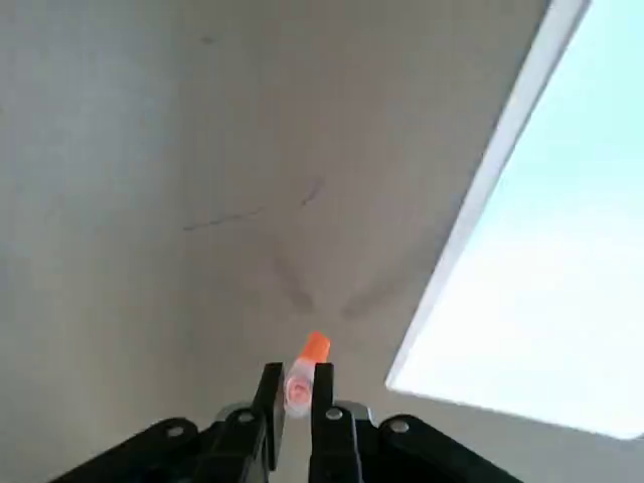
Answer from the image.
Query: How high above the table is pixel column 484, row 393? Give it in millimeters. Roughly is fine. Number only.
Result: 0
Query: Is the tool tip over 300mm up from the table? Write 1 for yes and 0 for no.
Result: 0
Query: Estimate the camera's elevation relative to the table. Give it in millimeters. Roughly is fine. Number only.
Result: 209
